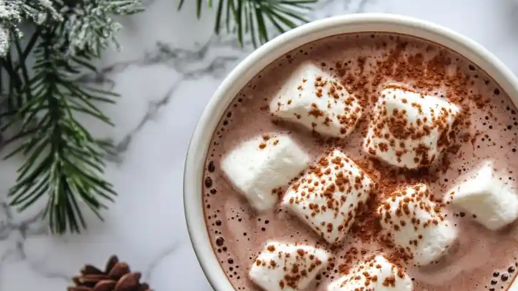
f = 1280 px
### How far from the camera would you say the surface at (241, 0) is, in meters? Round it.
0.38m.

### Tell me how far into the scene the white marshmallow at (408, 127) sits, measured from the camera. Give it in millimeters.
351mm.

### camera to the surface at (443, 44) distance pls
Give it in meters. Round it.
0.36m.

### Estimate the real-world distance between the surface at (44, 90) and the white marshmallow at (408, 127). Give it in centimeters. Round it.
12cm.

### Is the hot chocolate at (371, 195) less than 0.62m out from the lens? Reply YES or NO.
YES.

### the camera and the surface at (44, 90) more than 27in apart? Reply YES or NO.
NO.

